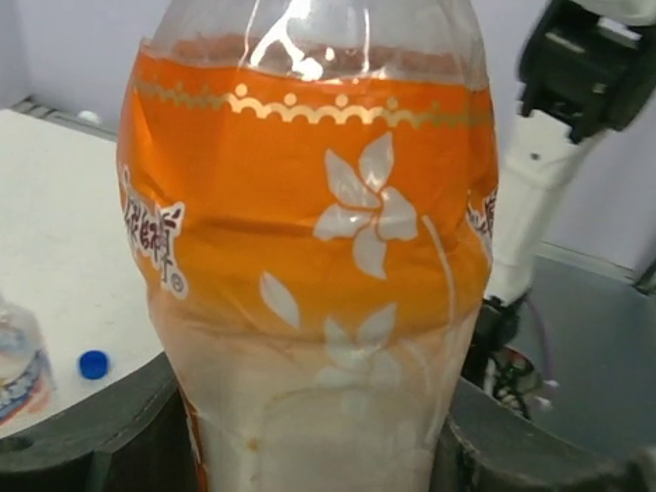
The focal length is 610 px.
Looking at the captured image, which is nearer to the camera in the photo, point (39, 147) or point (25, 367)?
point (25, 367)

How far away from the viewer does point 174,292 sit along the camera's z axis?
2.76 inches

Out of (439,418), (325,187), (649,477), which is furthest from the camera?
(439,418)

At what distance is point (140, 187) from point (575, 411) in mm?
723

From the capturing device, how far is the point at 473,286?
2.89 inches

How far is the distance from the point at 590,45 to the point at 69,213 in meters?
0.659

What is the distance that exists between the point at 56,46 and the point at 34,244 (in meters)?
0.391

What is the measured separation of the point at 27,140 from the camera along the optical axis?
3.020 ft

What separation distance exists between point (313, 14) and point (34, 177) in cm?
89.7

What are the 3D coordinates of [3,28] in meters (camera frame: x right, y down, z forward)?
(-0.498, -0.333, 0.934)

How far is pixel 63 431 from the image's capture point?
3.15 inches

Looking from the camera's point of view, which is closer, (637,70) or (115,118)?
(637,70)

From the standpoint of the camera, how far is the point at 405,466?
0.083 meters

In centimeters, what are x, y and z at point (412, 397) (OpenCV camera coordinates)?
(1.1, 1.9, 7.6)

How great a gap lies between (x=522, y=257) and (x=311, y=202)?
52.8 cm

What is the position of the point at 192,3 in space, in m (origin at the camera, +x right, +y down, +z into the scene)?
(-0.016, -0.028, 0.070)

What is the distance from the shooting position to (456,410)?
89mm

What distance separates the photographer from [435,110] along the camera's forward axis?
66 mm

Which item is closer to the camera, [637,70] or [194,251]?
[194,251]

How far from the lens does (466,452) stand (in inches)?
2.85

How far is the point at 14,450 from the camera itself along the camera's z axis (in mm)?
70

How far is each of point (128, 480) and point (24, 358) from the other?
17.72 inches

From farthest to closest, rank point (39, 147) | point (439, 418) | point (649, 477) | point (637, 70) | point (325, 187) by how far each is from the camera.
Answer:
point (39, 147) > point (637, 70) > point (439, 418) > point (325, 187) > point (649, 477)
